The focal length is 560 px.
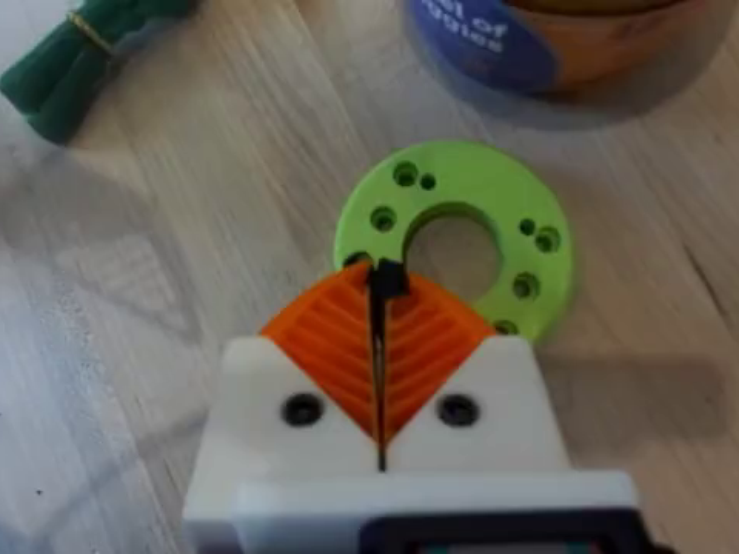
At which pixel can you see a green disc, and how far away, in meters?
(461, 231), 0.223 meters

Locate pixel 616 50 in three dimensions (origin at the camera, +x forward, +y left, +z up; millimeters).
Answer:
(188, -83, 76)

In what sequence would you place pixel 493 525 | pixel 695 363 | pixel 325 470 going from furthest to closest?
pixel 695 363 > pixel 325 470 > pixel 493 525

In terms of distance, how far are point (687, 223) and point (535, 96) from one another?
80 mm

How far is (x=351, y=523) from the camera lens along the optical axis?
0.11 metres

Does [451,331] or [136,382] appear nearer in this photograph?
[451,331]

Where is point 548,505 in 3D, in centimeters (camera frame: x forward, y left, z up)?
(10.8, -3.4, -4.3)

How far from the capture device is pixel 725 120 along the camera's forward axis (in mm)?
231

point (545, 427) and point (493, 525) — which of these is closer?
point (493, 525)

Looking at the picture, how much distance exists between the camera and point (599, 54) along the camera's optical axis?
0.622 ft

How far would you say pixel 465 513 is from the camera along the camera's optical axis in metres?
0.11

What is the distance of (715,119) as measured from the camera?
0.23m

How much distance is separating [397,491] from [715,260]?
0.18m

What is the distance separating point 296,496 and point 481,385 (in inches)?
2.32

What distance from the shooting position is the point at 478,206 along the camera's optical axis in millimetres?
209

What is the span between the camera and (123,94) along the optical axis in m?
0.25

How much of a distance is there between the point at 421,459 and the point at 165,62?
0.21 metres

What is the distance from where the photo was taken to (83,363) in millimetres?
227

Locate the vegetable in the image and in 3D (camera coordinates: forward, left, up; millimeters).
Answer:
(83,45), at (230, 118, 96)
